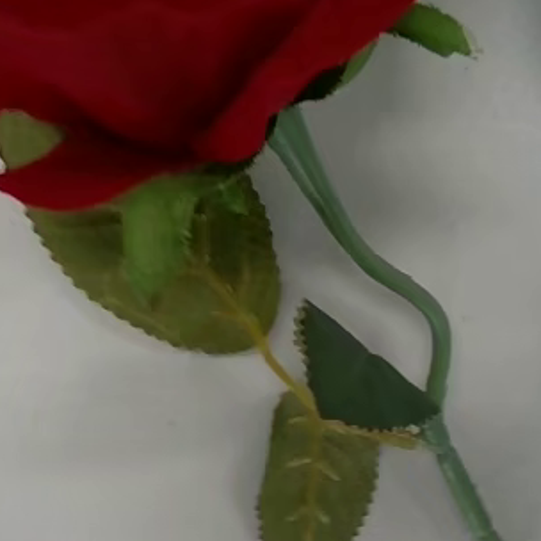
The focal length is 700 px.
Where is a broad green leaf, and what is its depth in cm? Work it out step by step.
Pixel: (314, 495)
Edge pixels: (261, 498), (364, 517)
Span in pixels = sqrt((364 - 261)^2 + (517 - 498)^2) = 105 px
True span ≈ 2.7 cm
Distance from the camera = focal length * true span / span in pixels = 700 * 2.7 / 105 = 18.0 cm
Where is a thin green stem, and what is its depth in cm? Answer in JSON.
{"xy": [292, 143], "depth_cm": 14.6}
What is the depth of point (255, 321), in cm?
15.7
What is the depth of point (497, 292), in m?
0.173
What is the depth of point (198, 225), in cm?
15.1
